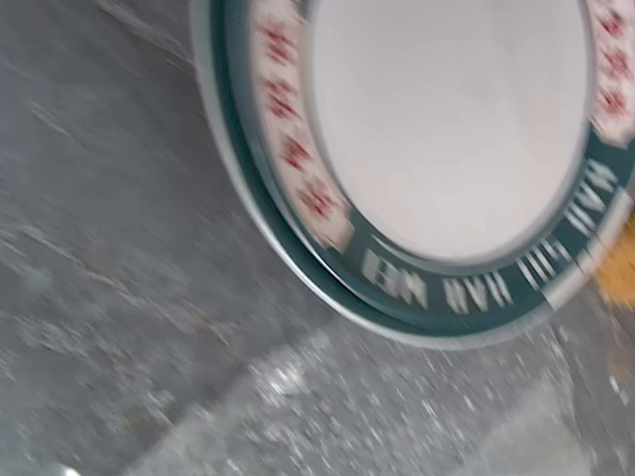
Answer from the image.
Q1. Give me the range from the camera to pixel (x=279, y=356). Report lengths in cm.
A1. Around 21.8 cm.

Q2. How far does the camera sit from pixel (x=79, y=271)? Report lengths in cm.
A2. It's about 19.5 cm away.

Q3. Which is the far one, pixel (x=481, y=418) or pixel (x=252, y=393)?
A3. It would be pixel (x=481, y=418).

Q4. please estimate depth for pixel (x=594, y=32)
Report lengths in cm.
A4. It's about 22.7 cm away.

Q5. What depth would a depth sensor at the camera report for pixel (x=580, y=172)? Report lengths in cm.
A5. Roughly 23.2 cm from the viewpoint.

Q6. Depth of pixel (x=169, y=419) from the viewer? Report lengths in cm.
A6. Around 20.7 cm.

